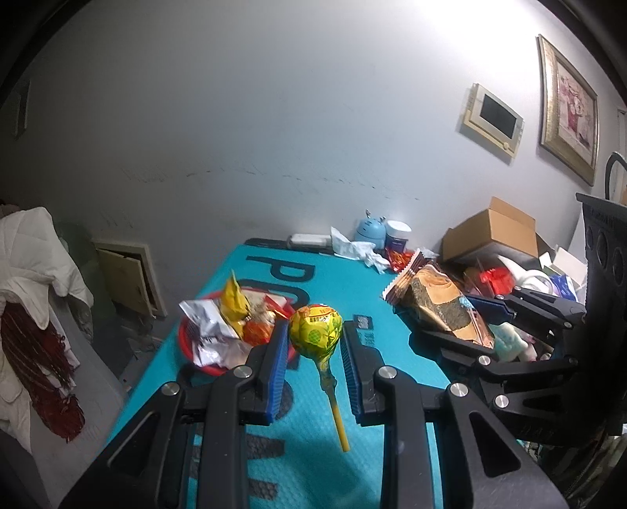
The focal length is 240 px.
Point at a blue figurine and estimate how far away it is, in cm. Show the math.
Location: (370, 231)
Edge pixels: (358, 224), (385, 236)
Size in pixels = √((385 - 358)² + (236 - 224)²) = 30 px
True size ≈ 8.3 cm
Depth = focal length × true size / size in pixels = 240 × 8.3 / 30 = 66.4 cm
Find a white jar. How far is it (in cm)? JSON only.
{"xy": [398, 235], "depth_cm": 63.8}
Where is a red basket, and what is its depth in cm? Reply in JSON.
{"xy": [188, 349], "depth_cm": 27.4}
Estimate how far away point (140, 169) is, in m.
0.627
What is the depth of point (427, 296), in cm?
12.8
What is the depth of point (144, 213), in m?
0.709
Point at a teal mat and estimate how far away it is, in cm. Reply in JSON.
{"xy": [314, 450], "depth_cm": 22.8}
